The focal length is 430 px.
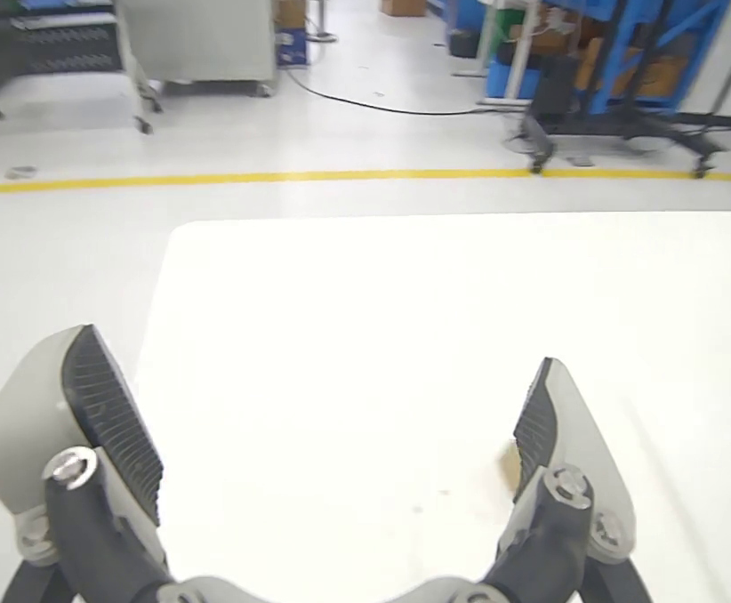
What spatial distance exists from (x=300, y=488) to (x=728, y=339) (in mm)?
433

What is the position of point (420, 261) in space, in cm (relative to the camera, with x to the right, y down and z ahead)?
(5.8, -4.3, 46.5)

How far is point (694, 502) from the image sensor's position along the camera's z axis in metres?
0.291

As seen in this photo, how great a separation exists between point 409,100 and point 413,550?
3.162 m

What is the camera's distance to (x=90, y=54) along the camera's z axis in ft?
7.678

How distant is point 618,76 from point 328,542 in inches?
129.50

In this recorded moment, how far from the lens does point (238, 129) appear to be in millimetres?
2488

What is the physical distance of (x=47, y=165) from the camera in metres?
2.045

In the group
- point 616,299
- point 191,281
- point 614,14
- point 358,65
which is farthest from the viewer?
point 358,65

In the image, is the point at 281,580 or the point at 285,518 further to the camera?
the point at 285,518

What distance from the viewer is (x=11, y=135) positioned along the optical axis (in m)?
2.276

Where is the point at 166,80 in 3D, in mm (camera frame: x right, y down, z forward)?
(-1312, -1463, 2804)

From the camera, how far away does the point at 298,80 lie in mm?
3197

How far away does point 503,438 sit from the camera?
0.317 meters

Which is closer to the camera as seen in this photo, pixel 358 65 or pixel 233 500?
pixel 233 500

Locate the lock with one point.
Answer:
(511, 461)

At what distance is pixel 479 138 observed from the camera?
8.514ft

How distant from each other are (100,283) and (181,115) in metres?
1.560
